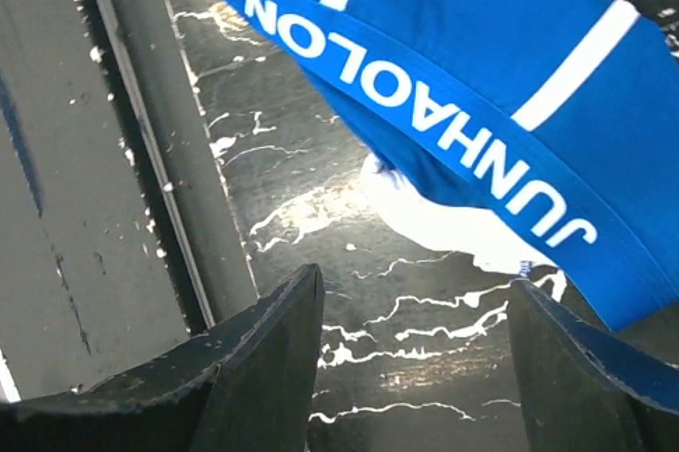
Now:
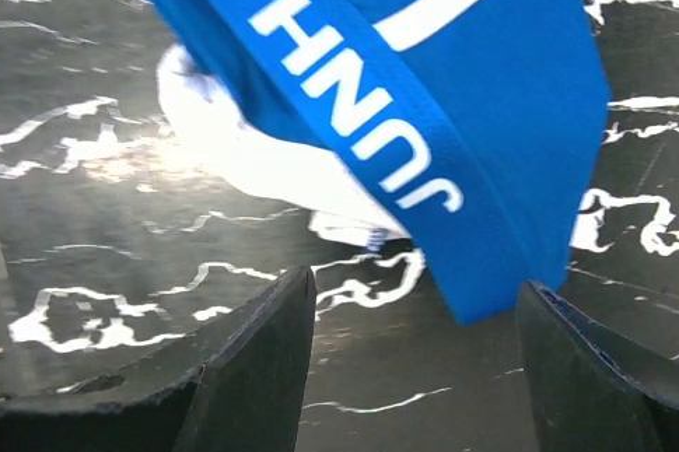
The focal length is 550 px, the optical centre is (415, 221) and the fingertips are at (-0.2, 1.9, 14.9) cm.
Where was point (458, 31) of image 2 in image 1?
[575, 104]
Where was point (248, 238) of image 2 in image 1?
[426, 276]
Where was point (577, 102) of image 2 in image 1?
[675, 139]
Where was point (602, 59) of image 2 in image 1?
out of view
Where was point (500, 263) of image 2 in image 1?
[636, 278]
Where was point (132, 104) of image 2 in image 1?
[336, 189]
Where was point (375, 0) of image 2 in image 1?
[510, 97]
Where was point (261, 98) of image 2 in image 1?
[433, 180]
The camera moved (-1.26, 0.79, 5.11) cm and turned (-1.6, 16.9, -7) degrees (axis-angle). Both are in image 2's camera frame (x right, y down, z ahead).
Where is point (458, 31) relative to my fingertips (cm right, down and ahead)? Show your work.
In image 1: (575, 104)
Lens distortion: small
Without the rotation = (575, 104) rotated by (1.6, -16.9, 7) degrees = (423, 103)
Disparity in y = 103 − 31 = 72 px
Pixels from centre = 103 − 221 = -118 px
Depth = (focal length × move down − pixels from centre × move ahead) / disparity = (550 × 0.79 − (-118) × 5.11) / 72 = (434.5 − (-602.98)) / 72 = 1037.48 / 72 = 14.4 cm
Right of the camera = (x − centre x) × depth / focal length = (458 − 415) × 14.4 / 550 = 1.1 cm
Down from the camera = (y − centre y) × depth / focal length = (31 − 221) × 14.4 / 550 = -5.0 cm
From the fingertips = (right, down, depth) − fingertips = (1.1, -5.0, 14.4) − (-0.2, 1.9, 14.9) = (1.3, -6.9, -0.5) cm
Between the fingers? no
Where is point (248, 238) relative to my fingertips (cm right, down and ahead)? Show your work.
In image 1: (426, 276)
Lens distortion: small
Without the rotation = (426, 276) rotated by (1.6, -16.9, 7) degrees = (254, 253)
Disparity in y = 253 − 238 = 15 px
Pixels from centre = 253 − 221 = 32 px
Depth = (focal length × move down − pixels from centre × move ahead) / disparity = (550 × 0.79 − 32 × 5.11) / 15 = (434.5 − 163.52) / 15 = 270.98 / 15 = 18.1 cm
Right of the camera = (x − centre x) × depth / focal length = (248 − 415) × 18.1 / 550 = -5.5 cm
Down from the camera = (y − centre y) × depth / focal length = (238 − 221) × 18.1 / 550 = 0.6 cm
From the fingertips = (right, down, depth) − fingertips = (-5.5, 0.6, 18.1) − (-0.2, 1.9, 14.9) = (-5.3, -1.3, 3.2) cm
Between the fingers? no
